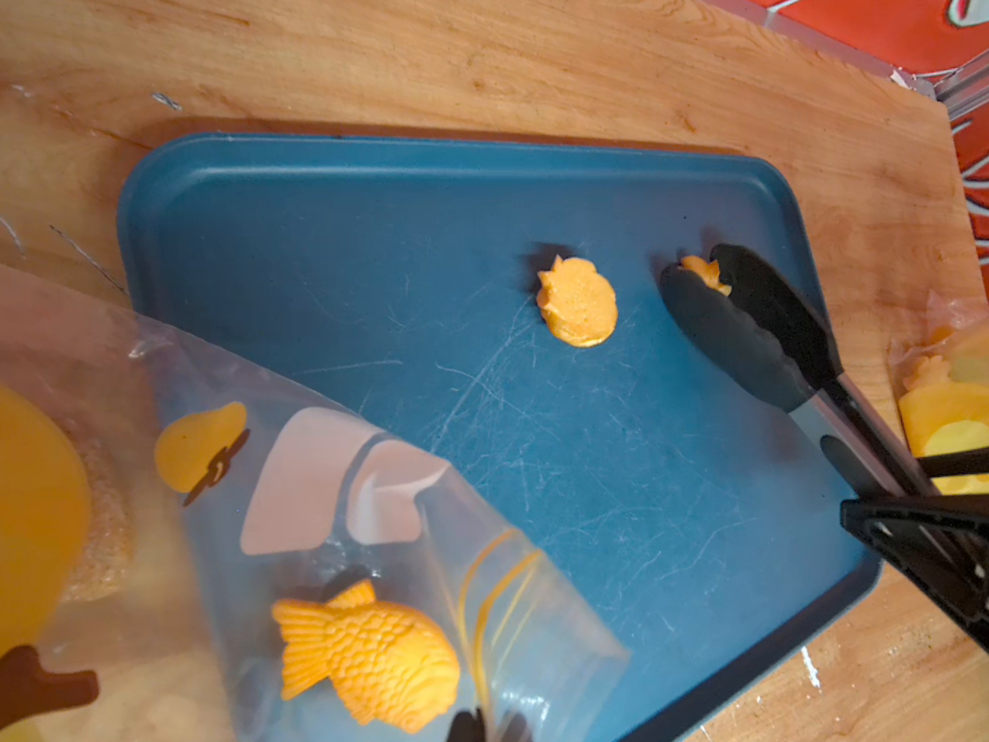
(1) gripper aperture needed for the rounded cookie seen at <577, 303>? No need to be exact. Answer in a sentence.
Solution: To grasp the rounded cookie seen at <577, 303>, the gripper must open about 4 cm.
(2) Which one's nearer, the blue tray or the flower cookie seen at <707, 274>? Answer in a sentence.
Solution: Between the flower cookie seen at <707, 274> and the blue tray, the nearer to the camera turns out to be the blue tray.
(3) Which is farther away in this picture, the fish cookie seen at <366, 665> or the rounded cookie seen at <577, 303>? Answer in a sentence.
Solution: Of the fish cookie seen at <366, 665> and the rounded cookie seen at <577, 303>, the one farther from the camera is the rounded cookie.
